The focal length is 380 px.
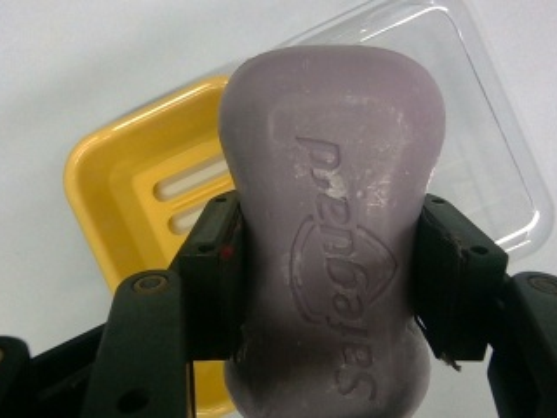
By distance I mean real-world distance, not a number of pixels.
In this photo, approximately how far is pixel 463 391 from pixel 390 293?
5.74 inches

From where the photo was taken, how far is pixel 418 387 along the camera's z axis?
8.3 cm

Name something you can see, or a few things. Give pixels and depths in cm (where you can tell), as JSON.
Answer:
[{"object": "yellow soap dish", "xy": [122, 190], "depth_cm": 17.6}, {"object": "clear lid", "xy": [479, 148]}]

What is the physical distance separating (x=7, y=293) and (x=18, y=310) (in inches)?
0.42

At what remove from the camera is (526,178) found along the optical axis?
17.8 cm

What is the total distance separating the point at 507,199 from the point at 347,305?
14.1 cm

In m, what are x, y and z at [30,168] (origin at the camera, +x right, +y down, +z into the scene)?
(-0.126, -0.021, 0.194)

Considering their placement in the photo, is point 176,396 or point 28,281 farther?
point 28,281

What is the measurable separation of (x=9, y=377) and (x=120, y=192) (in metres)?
0.131

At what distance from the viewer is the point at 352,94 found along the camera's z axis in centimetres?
8.0

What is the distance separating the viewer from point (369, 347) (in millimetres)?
80

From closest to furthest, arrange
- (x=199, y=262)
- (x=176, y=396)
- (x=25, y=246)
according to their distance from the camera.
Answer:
(x=176, y=396) < (x=199, y=262) < (x=25, y=246)

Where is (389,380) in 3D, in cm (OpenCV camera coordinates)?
(2.4, 3.6, 7.9)

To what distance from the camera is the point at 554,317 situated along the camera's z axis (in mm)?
60

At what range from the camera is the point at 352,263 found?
0.264 ft

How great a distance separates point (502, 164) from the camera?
178 mm

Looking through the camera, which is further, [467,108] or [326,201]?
[467,108]

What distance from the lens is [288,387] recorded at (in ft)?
0.264
